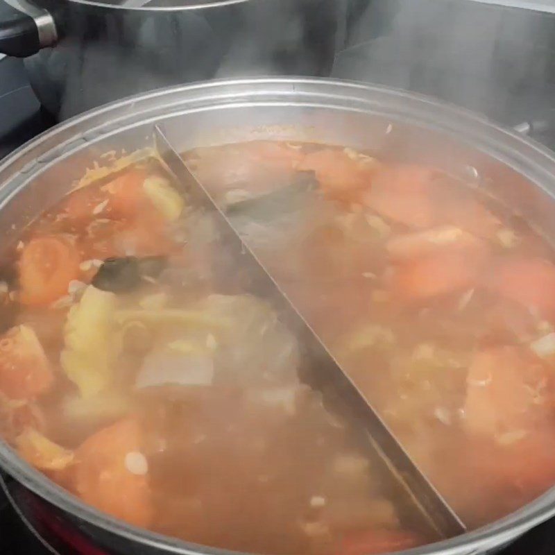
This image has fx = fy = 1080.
[request] How far away does the pineapple chunk at <91, 342> sit from the point where this was shot?
[reply] ~53.8 centimeters
[request] How far away does the sliced onion at <175, 369> sit from the point where this was shot?
[reply] ~52.3 centimeters
[request] How far away does the carrot slice at <114, 473> sit from the point where this was shot?
[reply] ~47.9 centimeters
[request] How far away does the point at <224, 382> sit from the point where this was shot?
[reply] ~52.0 centimeters
[request] How far away does the point at <39, 253> sit from the point where this was shot?
[reply] ~58.3 centimeters
[request] How far away does the point at <168, 266> sit from the point where this was shot?
[reply] ~58.4 centimeters
[request] What is the distance between the camera and the point at <46, 80>?
[reply] ~66.0 centimeters
